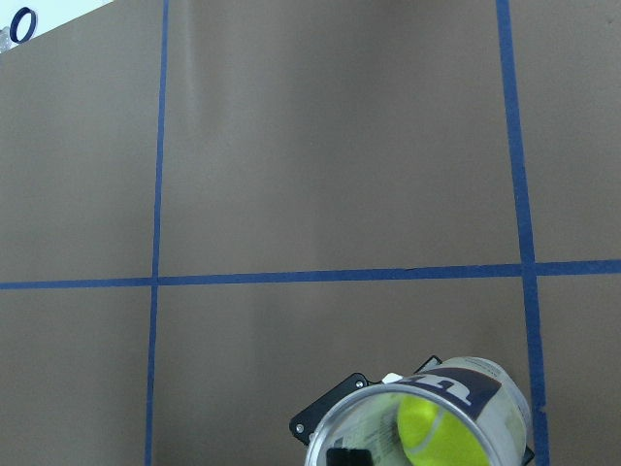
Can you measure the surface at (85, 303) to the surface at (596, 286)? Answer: roughly 57.0 centimetres
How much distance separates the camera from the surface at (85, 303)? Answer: roughly 58.7 centimetres
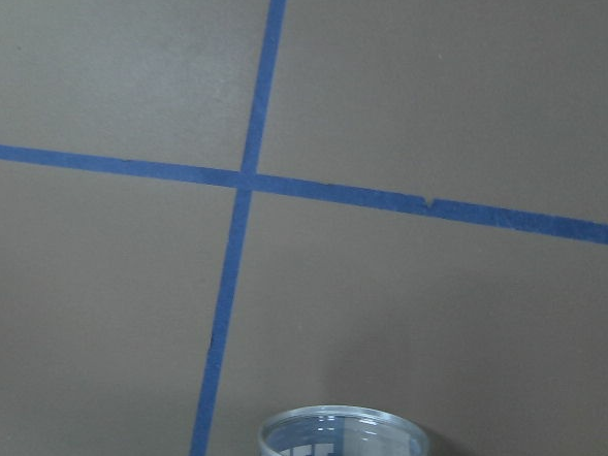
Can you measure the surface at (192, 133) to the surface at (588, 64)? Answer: roughly 21.6 centimetres
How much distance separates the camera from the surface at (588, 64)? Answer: roughly 23.7 centimetres
